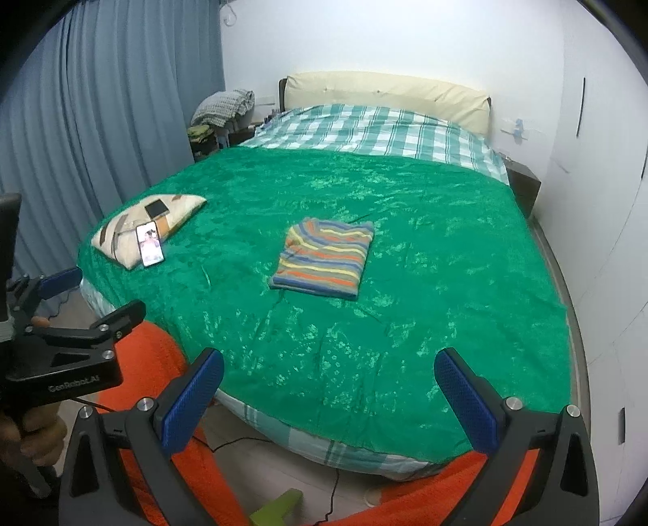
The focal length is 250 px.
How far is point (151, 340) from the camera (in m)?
0.359
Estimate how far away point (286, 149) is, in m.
1.310
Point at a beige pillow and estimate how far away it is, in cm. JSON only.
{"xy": [126, 241], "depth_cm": 60.0}
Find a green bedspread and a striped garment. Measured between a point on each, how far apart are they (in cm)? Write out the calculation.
Green bedspread: pixel (446, 251), depth ≈ 58.4 cm
Striped garment: pixel (326, 257), depth ≈ 56.2 cm
Offset across the image ≈ 30.7 cm
Depth offset = 58.4 - 56.2 = 2.2 cm
Straight-line distance = √(offset across the image² + depth offset²) = √(30.7² + 2.2²) = 30.8 cm
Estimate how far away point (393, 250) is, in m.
0.596
